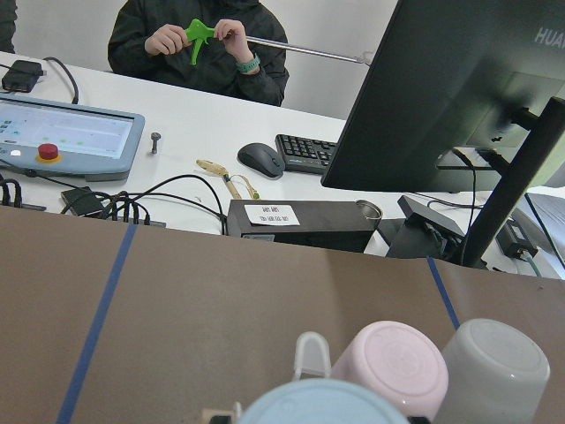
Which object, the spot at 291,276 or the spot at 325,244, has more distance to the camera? spot at 325,244
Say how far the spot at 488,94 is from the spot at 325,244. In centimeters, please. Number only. 32.0
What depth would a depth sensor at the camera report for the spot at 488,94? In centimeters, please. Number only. 56.7
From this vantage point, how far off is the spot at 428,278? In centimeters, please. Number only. 54.9
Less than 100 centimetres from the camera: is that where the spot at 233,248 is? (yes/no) yes
